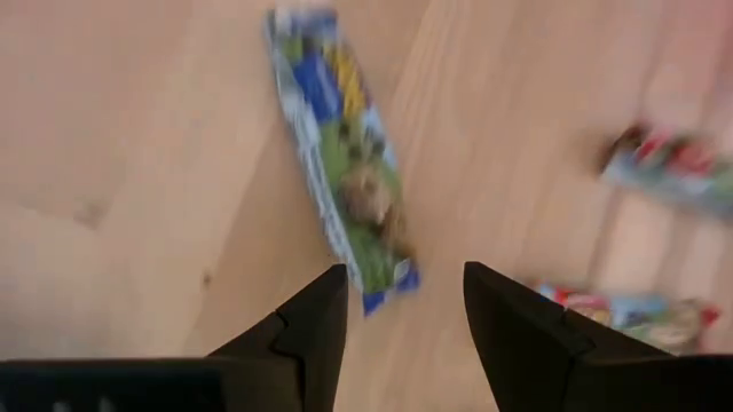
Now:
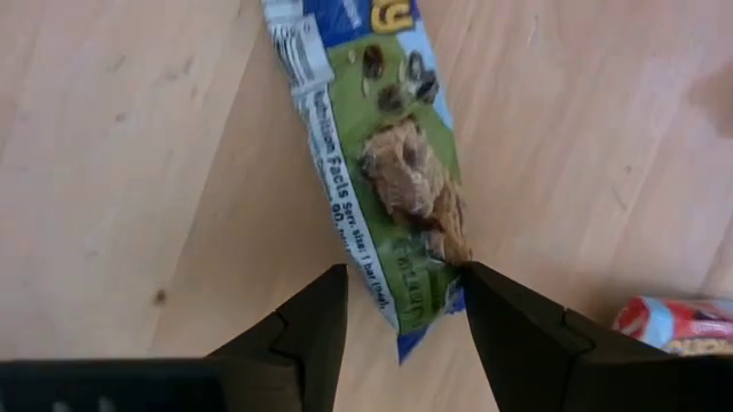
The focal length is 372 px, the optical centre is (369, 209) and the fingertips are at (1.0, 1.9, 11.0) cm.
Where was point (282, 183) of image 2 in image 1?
[289, 204]
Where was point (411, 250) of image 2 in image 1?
[372, 244]
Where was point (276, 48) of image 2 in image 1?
[288, 123]
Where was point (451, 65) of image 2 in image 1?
[396, 131]
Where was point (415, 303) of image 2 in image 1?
[374, 276]
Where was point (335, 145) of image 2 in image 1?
[322, 180]
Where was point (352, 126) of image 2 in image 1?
[333, 169]
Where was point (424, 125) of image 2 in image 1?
[377, 168]
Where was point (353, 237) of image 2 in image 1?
[334, 236]
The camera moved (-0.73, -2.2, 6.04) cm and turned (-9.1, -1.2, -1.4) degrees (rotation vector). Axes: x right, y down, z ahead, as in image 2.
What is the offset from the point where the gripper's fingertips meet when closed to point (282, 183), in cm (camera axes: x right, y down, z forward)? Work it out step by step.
In image 1: (289, 204)
Lens distortion: small
Corrected for the turn = (289, 204) rotated by (9.1, 1.2, 1.4) degrees = (297, 143)
Shift in y = 143 - 183 = -40 px
Pixels from centre = 143 - 209 = -66 px
Depth = (focal length · move down - pixels from centre · move ahead) / shift = (372 · (-2.2) - (-66) · 6.04) / (-40) = (-818.4 - (-398.64)) / (-40) = -419.76 / (-40) = 10.5 cm
Right of the camera = (x - centre x) · depth / focal length = (282 - 369) · 10.5 / 372 = -2.5 cm
Down from the camera = (y - centre y) · depth / focal length = (183 - 209) · 10.5 / 372 = -0.7 cm
From the fingertips = (right, down, depth) - fingertips = (-2.5, -0.7, 10.5) - (1.0, 1.9, 11.0) = (-3.5, -2.6, -0.5) cm
Between the fingers? no
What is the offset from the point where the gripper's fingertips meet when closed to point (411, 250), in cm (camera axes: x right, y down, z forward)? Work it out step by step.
In image 1: (372, 244)
Lens distortion: small
Corrected for the turn = (372, 244) rotated by (9.1, 1.2, 1.4) degrees = (380, 185)
Shift in y = 185 - 250 = -65 px
Pixels from centre = 185 - 209 = -24 px
Depth = (focal length · move down - pixels from centre · move ahead) / shift = (372 · (-2.2) - (-24) · 6.04) / (-65) = (-818.4 - (-144.96)) / (-65) = -673.44 / (-65) = 10.4 cm
Right of the camera = (x - centre x) · depth / focal length = (411 - 369) · 10.4 / 372 = 1.2 cm
Down from the camera = (y - centre y) · depth / focal length = (250 - 209) · 10.4 / 372 = 1.1 cm
From the fingertips = (right, down, depth) - fingertips = (1.2, 1.1, 10.4) - (1.0, 1.9, 11.0) = (0.2, -0.8, -0.6) cm
Between the fingers? yes
